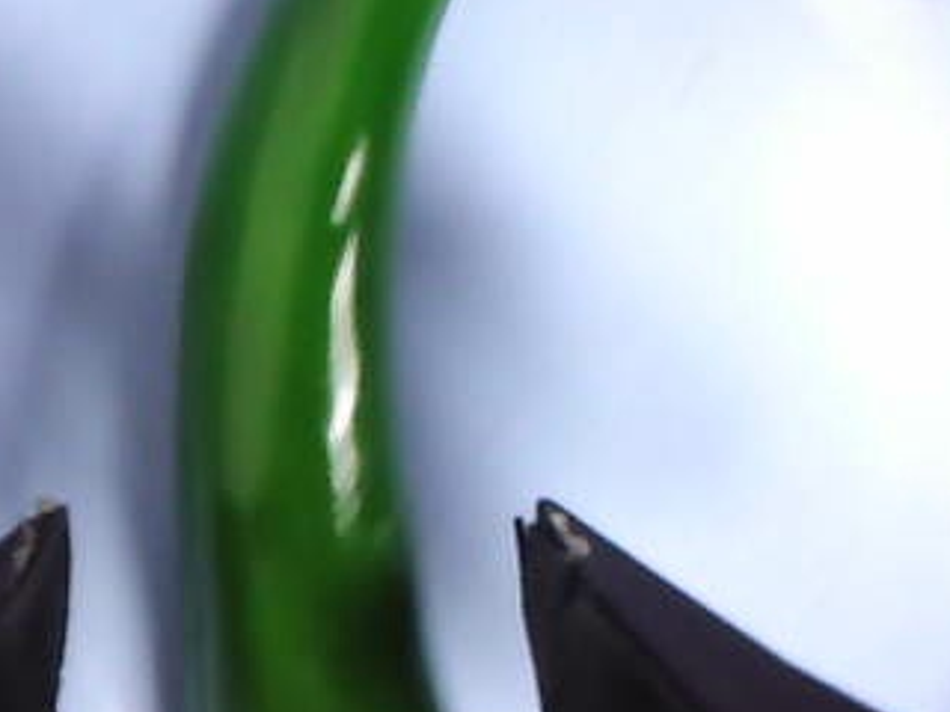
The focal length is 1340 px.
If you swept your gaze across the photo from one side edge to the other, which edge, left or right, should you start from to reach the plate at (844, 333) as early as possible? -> right
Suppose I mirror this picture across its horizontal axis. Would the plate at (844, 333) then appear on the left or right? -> right
